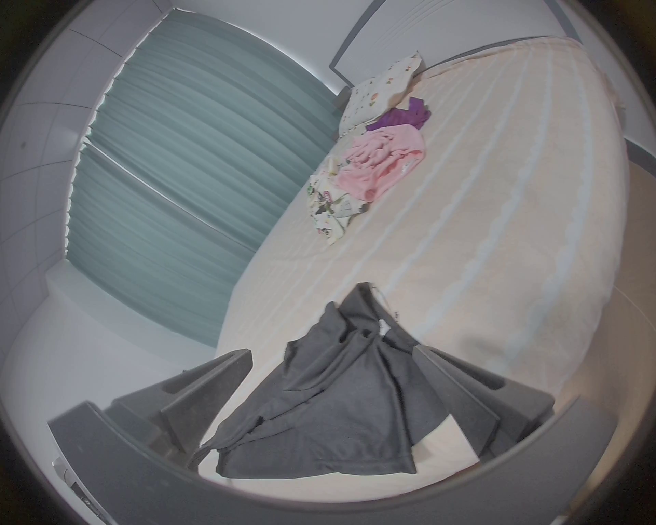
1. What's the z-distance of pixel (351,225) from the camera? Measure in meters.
It's roughly 0.389 meters from the lens.
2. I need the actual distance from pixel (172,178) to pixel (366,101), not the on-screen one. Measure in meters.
Just about 1.684 meters.
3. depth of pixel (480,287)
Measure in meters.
It's roughly 0.136 meters from the lens.
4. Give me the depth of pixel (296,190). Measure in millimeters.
The depth is 1602 millimeters.
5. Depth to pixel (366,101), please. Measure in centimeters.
It's roughly 71.7 centimeters from the lens.
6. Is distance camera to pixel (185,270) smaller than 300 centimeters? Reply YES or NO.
YES
